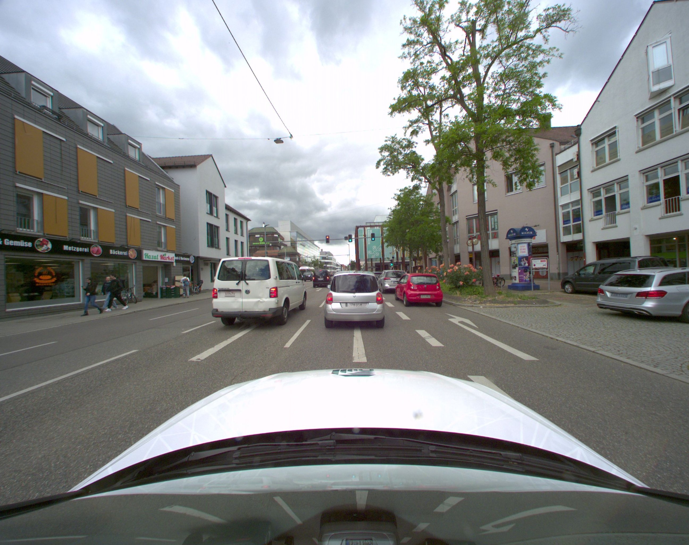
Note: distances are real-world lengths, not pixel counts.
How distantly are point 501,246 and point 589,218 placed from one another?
26.1 ft

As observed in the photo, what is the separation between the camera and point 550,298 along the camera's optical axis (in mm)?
12627

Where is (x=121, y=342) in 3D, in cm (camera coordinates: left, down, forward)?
(516, 160, 582)

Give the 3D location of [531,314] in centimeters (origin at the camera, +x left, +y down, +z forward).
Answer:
(-599, 143, 847)

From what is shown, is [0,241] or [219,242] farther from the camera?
[219,242]

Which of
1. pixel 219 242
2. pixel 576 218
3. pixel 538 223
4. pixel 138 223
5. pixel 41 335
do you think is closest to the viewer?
pixel 41 335

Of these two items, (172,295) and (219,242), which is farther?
(219,242)

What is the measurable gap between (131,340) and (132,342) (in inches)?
10.5

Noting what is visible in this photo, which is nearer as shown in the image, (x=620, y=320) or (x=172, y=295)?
(x=620, y=320)

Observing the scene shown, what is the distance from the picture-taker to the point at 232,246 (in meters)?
35.8

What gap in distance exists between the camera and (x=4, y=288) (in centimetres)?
1016

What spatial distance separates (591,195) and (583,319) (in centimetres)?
1680

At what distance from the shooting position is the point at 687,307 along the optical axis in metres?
6.96

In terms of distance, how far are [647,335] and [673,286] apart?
2946 mm

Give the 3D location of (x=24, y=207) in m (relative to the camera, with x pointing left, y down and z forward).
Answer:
(15.89, -3.07, 12.62)

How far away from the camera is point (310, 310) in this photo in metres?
10.4

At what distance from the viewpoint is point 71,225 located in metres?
12.7

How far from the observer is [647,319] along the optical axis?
7.39m

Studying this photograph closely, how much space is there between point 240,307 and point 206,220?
22.1m

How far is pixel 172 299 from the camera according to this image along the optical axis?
60.0 feet

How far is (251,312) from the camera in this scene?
6.66 metres

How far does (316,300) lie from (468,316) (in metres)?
7.68

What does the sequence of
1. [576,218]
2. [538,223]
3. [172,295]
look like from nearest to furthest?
[172,295], [576,218], [538,223]
